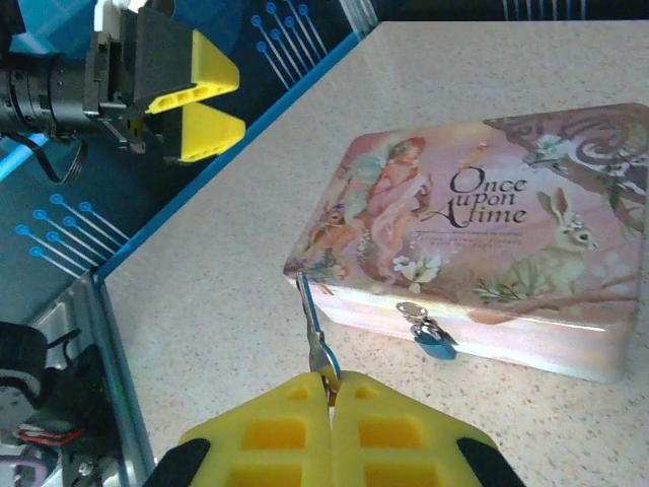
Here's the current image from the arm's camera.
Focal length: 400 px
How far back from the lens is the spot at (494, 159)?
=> Around 12.0 inches
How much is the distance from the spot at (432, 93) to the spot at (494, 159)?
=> Around 11.1 inches
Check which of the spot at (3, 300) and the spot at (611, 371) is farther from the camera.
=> The spot at (3, 300)
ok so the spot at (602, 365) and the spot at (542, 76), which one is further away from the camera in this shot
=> The spot at (542, 76)
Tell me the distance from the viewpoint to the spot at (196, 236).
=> Around 24.2 inches
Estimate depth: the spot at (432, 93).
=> Around 21.5 inches
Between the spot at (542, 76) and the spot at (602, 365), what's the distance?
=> Around 14.3 inches
